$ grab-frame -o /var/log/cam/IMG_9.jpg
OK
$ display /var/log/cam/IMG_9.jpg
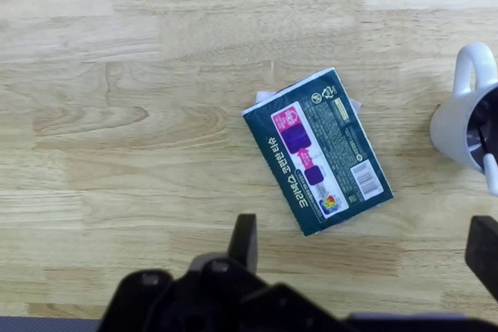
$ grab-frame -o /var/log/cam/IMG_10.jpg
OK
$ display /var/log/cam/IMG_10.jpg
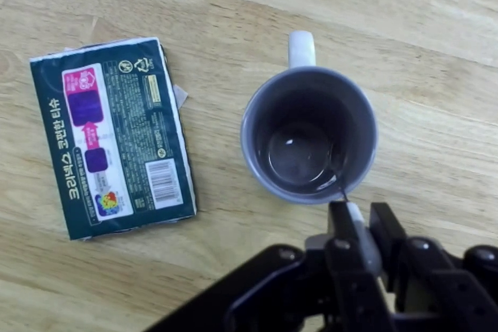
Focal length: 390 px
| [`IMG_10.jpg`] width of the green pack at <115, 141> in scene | 11.0 centimetres |
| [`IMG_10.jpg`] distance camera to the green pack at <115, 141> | 33.0 centimetres |
